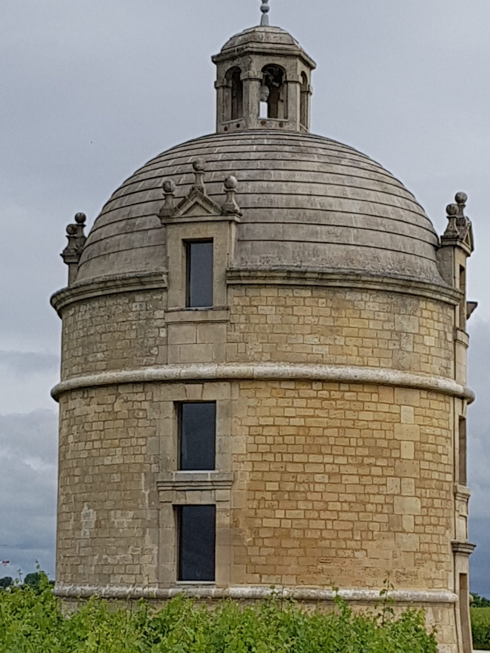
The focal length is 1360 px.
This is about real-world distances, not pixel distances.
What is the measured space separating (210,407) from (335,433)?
7.47 feet

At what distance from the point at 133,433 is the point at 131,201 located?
4770 millimetres

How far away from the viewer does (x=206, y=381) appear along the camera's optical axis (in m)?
24.1

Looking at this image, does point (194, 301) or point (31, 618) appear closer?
point (31, 618)

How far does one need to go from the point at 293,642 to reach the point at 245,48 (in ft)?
52.3

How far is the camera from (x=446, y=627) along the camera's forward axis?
2521 centimetres

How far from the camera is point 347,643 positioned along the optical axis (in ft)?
54.4

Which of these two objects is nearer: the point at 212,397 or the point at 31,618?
the point at 31,618

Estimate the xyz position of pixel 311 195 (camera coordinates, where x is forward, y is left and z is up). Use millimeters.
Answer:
(25367, -1238, 2415)

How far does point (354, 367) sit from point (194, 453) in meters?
3.23

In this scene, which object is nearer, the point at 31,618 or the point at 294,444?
the point at 31,618

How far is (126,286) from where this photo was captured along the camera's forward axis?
24.9 m

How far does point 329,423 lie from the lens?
23899 mm

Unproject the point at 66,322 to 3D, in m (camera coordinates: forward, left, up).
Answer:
(26.66, 3.49, 0.07)

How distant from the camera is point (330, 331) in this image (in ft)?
79.4

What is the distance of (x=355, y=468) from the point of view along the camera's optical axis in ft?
78.3

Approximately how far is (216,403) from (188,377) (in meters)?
0.67

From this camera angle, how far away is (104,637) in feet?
38.7

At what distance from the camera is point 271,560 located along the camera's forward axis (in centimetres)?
2349

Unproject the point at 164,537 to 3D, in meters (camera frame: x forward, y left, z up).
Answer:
(24.01, 1.43, -3.75)

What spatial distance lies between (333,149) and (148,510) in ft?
26.6
